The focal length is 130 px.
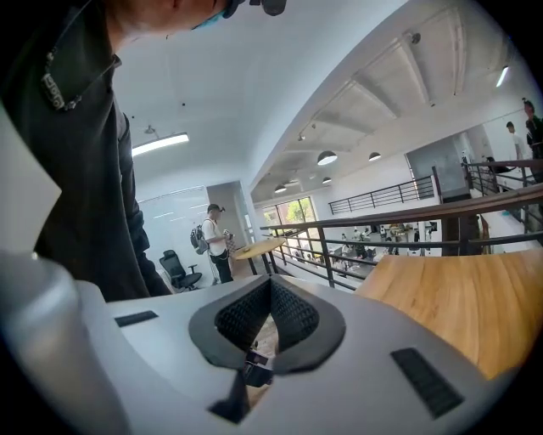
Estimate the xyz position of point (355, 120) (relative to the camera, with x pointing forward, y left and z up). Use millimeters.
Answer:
(3381, -2891, 3231)

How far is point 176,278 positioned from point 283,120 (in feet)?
11.565

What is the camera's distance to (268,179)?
6079 mm

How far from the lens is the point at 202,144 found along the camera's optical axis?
2.767 m

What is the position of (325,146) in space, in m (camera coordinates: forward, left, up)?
(4.908, -2.275, 2.877)

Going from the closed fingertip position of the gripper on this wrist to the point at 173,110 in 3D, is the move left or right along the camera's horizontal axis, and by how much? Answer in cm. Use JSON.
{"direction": "left", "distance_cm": 186.0}

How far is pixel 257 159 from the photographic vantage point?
233.0 cm

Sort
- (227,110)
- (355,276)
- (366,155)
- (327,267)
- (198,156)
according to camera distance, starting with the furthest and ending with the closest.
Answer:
(366,155) → (198,156) → (227,110) → (327,267) → (355,276)

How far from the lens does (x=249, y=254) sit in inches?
70.75

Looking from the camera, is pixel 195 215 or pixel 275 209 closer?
pixel 195 215

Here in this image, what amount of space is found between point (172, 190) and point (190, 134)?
137.6 cm

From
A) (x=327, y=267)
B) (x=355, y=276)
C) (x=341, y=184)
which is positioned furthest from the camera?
(x=341, y=184)

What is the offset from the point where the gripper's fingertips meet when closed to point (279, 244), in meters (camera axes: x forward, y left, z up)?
(1.788, -0.116, -0.409)

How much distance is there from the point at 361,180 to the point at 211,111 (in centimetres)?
673.5

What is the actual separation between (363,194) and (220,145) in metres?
6.402

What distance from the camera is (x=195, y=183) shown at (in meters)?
2.719

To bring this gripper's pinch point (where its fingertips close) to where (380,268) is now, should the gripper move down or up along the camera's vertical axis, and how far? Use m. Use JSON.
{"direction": "down", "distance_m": 0.253}

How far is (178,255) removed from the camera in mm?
2470

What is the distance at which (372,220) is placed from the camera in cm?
84.4

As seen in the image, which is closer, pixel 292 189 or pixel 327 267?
pixel 327 267

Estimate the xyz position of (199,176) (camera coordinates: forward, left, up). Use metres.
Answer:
(2.765, 1.735, 0.893)

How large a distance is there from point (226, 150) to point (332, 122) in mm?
3466

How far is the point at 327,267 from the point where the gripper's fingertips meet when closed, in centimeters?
154.5

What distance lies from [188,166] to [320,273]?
3.482 meters

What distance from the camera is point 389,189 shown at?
14.650 ft

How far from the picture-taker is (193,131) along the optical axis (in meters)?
2.359
